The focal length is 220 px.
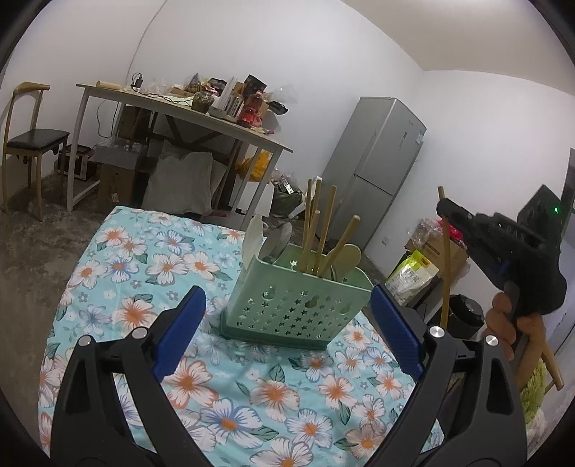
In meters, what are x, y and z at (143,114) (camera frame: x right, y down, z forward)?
(-1.191, -0.937, 1.335)

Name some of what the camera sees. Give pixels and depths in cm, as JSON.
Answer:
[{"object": "floral cloth", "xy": [144, 259], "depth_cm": 30.3}, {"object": "green utensil caddy", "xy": [298, 302], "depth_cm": 26.9}]

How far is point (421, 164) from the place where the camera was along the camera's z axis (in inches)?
79.92

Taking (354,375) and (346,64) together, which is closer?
(354,375)

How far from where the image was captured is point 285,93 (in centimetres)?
177.4

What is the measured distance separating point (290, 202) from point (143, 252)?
1.938 meters

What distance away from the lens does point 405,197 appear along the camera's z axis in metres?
2.157

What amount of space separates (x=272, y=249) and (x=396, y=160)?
215.7 cm

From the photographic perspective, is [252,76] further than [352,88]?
No

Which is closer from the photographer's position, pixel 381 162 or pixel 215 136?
pixel 215 136

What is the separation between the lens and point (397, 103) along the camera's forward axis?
1648mm

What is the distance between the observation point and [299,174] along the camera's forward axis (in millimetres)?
2426

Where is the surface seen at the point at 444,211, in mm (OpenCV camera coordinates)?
(163, -18, 190)

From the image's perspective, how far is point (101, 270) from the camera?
23.7 cm

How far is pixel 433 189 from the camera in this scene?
6.074 ft

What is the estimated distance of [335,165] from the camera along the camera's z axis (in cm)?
226.7

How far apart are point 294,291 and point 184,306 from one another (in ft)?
0.595

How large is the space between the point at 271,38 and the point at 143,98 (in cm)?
169.5
